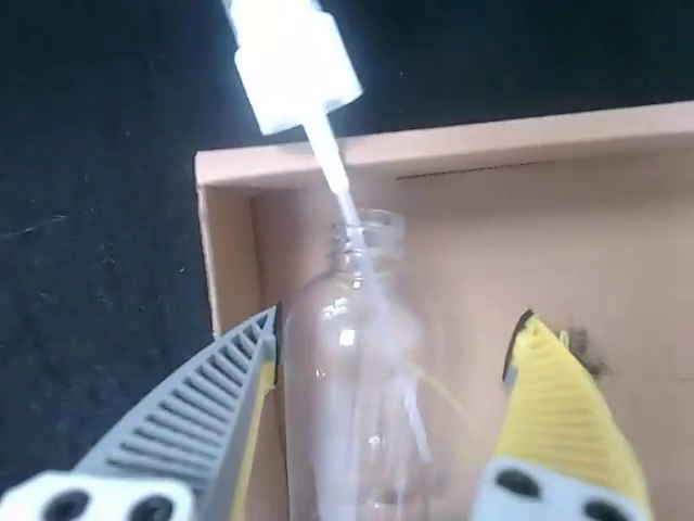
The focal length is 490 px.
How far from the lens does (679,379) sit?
0.166m

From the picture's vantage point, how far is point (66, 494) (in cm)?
7.1

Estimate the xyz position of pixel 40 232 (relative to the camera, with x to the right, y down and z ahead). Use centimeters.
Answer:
(-10.1, -0.7, 17.1)

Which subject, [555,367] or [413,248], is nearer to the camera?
[555,367]

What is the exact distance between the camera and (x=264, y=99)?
0.121m

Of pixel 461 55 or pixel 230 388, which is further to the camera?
pixel 461 55

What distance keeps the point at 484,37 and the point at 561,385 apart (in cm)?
11.3

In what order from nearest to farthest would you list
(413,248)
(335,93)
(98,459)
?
(98,459) < (335,93) < (413,248)

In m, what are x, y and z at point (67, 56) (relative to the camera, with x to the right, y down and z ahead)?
(-0.089, -0.066, 0.166)

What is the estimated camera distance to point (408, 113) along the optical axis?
163 millimetres

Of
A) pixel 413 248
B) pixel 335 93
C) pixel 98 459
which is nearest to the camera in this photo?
pixel 98 459

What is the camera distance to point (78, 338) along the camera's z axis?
0.174m

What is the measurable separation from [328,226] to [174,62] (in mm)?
75

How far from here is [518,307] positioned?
0.549 ft

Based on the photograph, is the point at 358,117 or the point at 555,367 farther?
the point at 358,117

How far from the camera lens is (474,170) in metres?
0.163

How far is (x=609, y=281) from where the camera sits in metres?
0.164

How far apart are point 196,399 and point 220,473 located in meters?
0.018

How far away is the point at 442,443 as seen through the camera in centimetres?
17.3

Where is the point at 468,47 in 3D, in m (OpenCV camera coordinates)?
(0.044, -0.067, 0.161)

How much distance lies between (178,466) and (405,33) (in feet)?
0.466

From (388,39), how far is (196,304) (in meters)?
0.110
